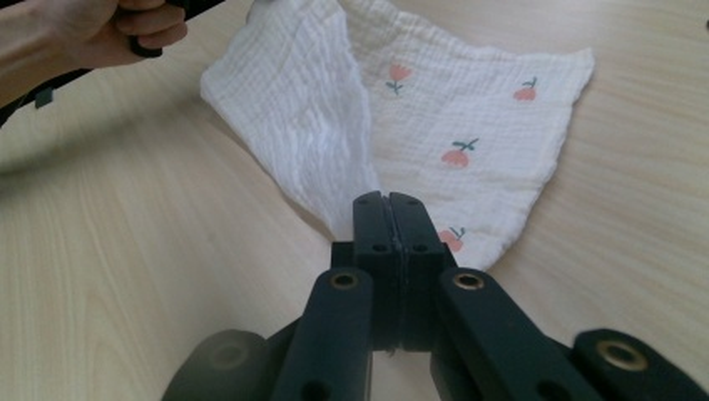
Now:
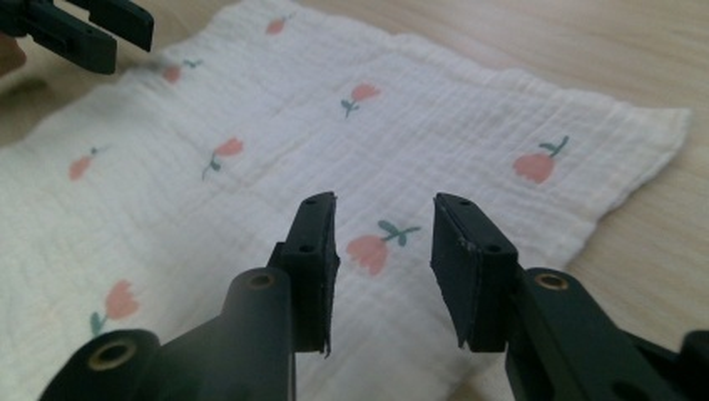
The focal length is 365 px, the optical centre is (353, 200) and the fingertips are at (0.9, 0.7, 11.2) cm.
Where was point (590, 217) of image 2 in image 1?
[534, 184]
